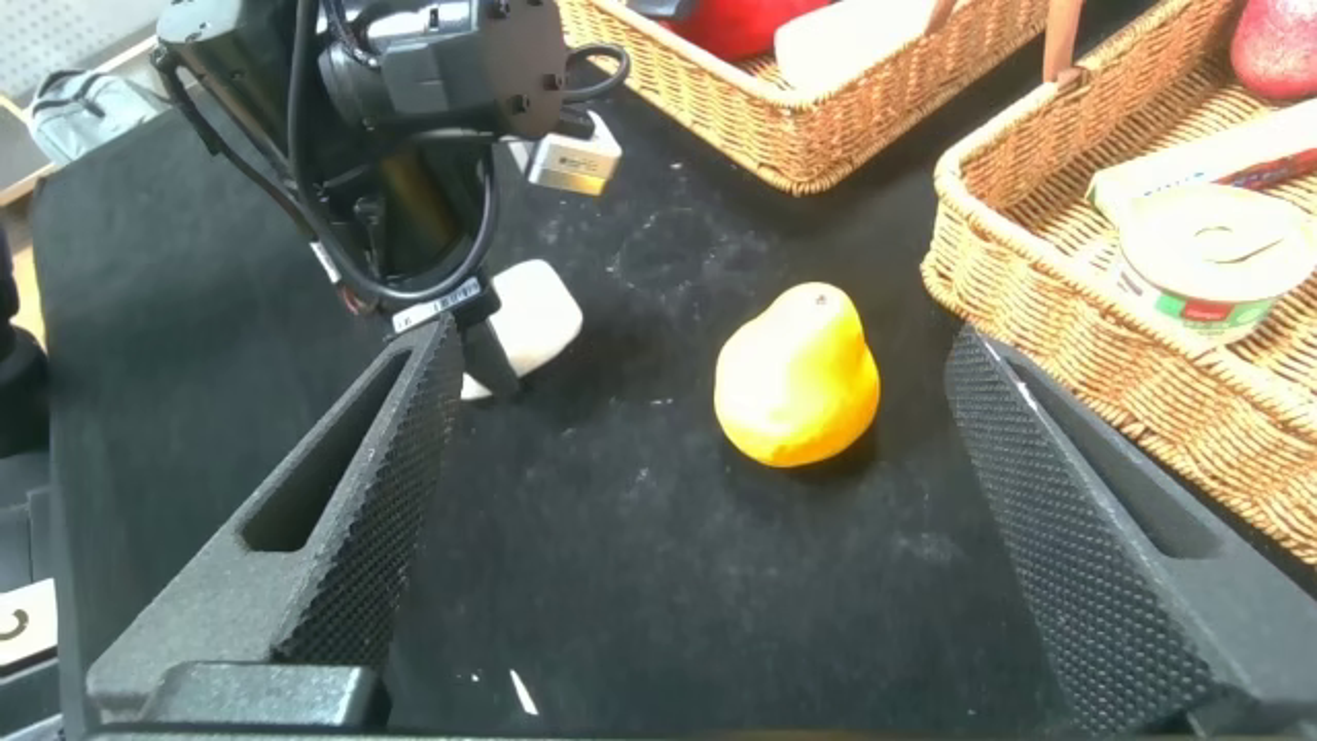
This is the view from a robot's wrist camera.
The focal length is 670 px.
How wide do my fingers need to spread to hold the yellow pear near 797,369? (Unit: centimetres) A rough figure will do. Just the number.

7

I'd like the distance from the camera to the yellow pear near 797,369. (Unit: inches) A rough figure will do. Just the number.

11

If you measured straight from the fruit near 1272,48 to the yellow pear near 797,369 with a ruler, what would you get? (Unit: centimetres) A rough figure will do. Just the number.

31

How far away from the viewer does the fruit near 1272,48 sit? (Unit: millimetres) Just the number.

332

